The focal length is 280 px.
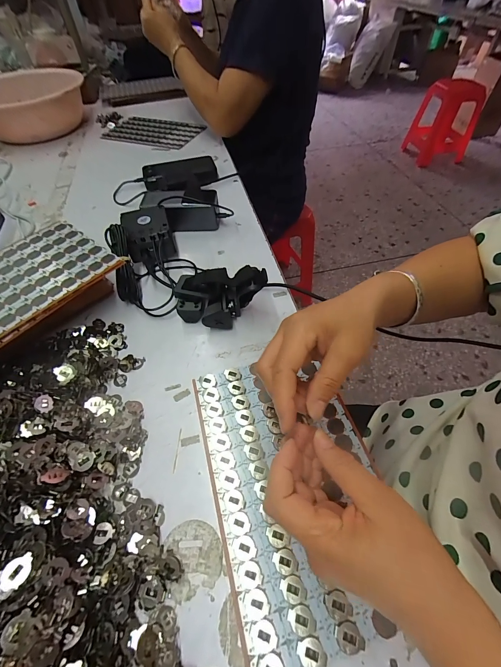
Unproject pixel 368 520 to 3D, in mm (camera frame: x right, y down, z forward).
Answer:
(72, 115, 175)

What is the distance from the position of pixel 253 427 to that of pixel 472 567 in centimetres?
20.7

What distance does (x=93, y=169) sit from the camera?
68.3 centimetres

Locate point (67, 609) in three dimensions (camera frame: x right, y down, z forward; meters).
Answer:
(-0.133, 0.202, 0.207)

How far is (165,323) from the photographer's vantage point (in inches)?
15.44

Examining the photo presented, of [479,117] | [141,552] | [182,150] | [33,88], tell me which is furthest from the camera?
[479,117]

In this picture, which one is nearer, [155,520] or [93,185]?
[155,520]

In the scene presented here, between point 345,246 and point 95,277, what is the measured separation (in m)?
1.53

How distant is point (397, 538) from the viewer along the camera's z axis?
0.17m

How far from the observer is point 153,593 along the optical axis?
22.8 centimetres

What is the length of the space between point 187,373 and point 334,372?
189 millimetres

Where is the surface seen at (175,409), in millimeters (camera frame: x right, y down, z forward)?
(-85, 86, 323)

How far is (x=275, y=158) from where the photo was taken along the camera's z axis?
0.80 metres

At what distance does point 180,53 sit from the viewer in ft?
2.23

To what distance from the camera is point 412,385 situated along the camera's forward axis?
1121 mm

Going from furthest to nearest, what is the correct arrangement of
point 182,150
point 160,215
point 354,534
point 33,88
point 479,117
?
point 479,117 > point 33,88 > point 182,150 > point 160,215 > point 354,534

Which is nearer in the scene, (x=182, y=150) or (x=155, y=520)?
(x=155, y=520)

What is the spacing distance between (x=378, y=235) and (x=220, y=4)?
1417 millimetres

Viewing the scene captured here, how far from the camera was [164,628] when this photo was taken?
0.22 metres

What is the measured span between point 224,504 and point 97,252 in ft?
1.10

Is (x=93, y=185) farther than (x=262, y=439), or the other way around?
(x=93, y=185)

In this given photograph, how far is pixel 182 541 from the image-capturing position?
251 mm

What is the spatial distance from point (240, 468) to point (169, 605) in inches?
4.46
